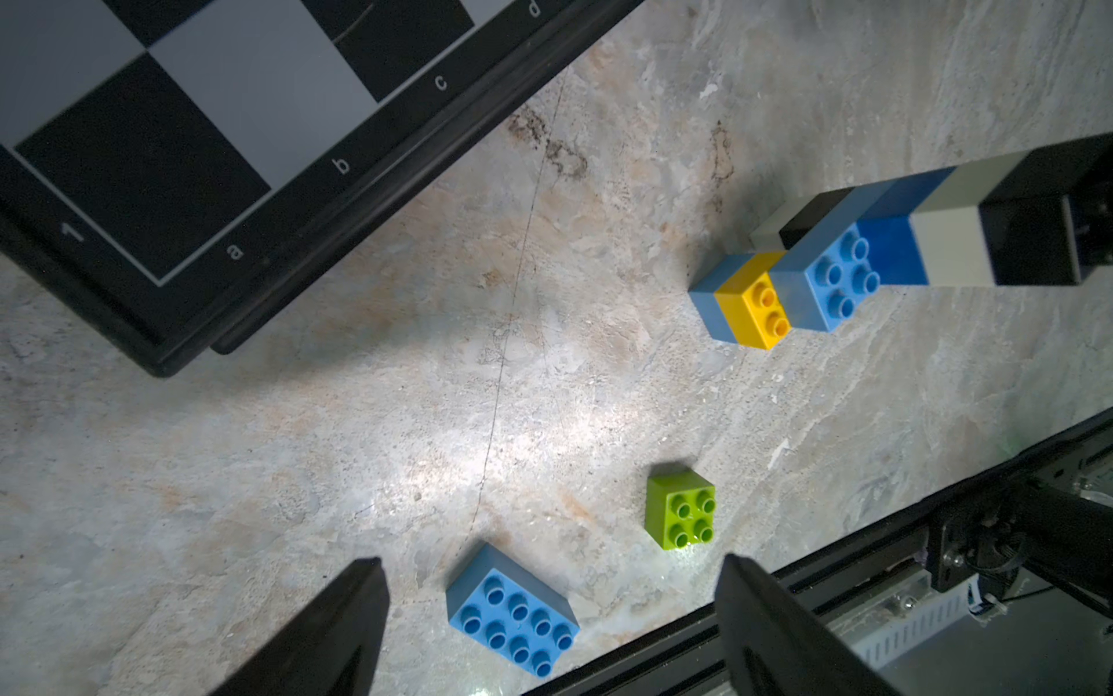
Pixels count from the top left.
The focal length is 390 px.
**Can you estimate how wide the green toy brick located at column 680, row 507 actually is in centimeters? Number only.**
3.6

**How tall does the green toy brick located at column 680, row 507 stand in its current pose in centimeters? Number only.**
2.4

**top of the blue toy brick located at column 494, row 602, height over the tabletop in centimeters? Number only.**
2.3

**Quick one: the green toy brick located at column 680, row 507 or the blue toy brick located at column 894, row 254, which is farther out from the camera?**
green toy brick

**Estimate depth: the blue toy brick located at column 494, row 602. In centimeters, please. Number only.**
18.0

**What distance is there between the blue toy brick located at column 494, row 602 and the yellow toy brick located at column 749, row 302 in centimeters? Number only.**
17.5

